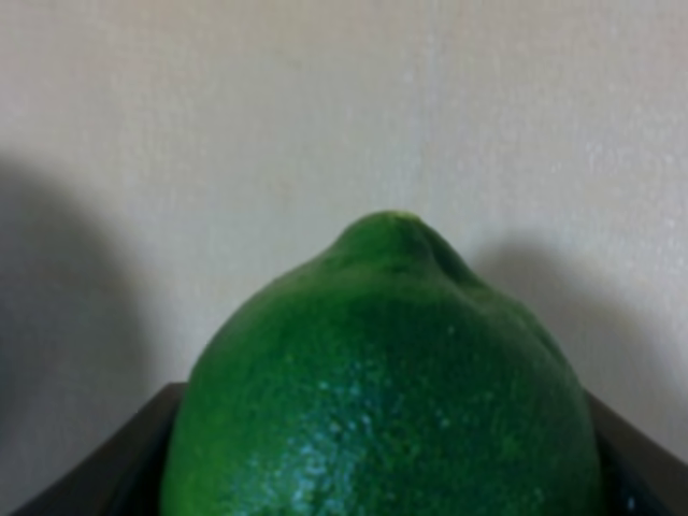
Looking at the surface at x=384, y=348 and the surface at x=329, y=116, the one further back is the surface at x=329, y=116.
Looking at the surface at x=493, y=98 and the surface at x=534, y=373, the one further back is the surface at x=493, y=98.
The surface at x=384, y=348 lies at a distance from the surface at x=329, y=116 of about three inches.
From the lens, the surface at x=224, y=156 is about six inches away.
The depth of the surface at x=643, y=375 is five inches.
